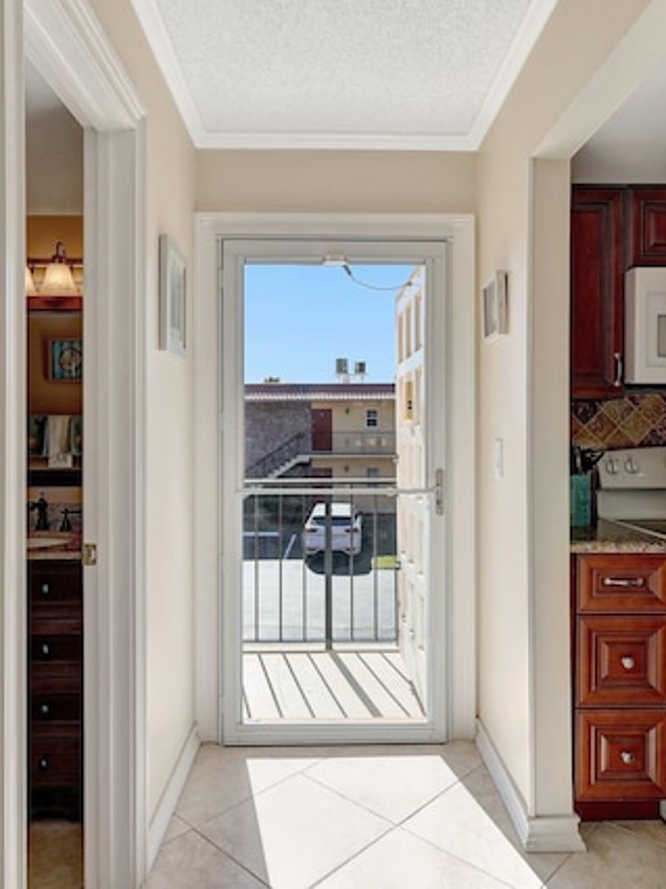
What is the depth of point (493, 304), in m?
2.572
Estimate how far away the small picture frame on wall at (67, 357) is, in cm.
295.5
